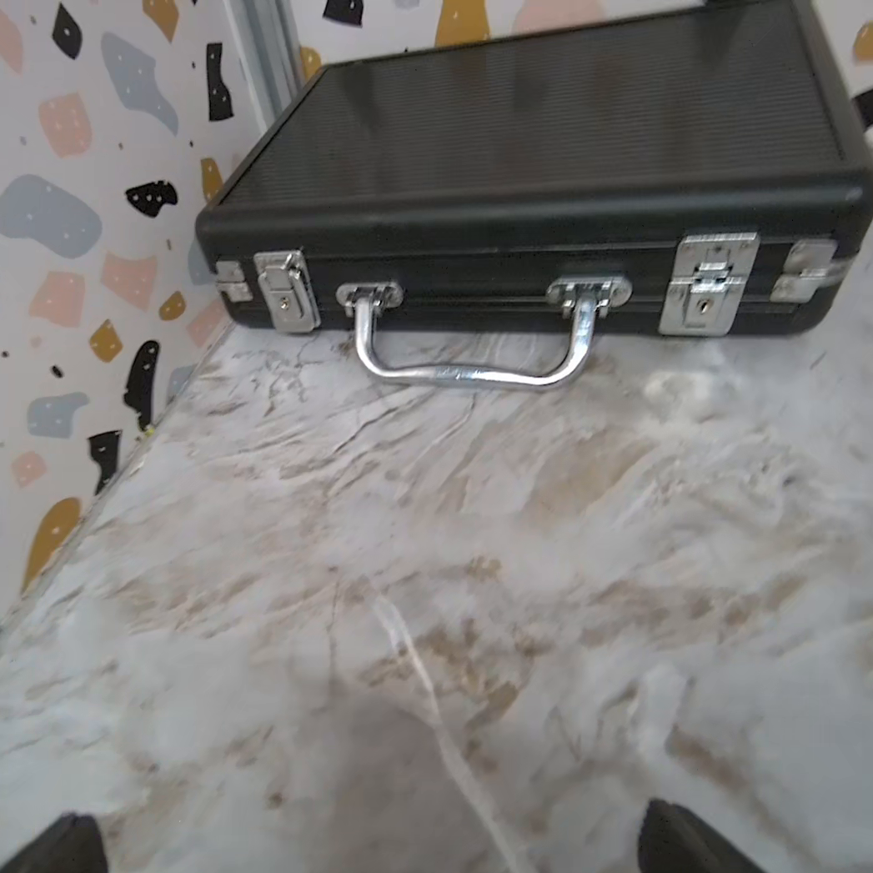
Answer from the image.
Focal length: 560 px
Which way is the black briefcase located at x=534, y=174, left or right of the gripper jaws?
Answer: Right
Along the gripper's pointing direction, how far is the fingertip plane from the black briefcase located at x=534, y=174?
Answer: 22 cm
